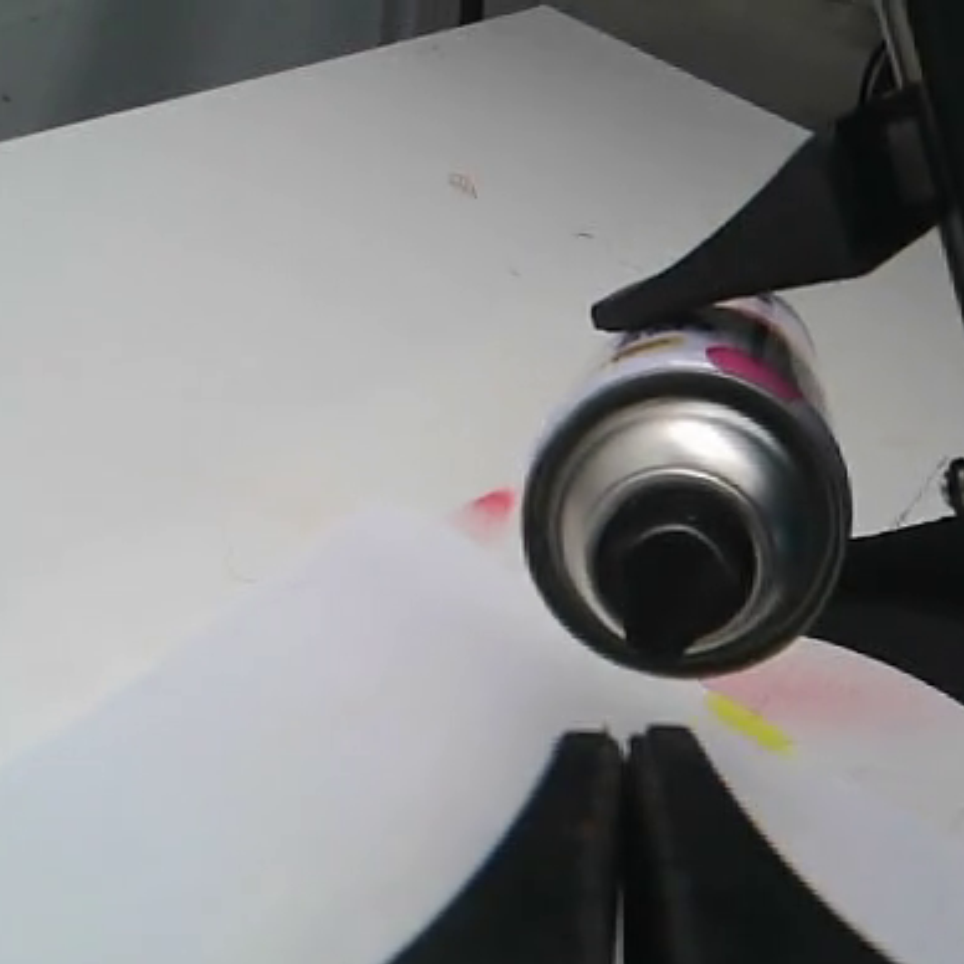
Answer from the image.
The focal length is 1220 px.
<question>Is the separation between the paper @ [202, 863] and the tool tip below 40 centimetres? Reply YES or NO.</question>
<answer>YES.</answer>
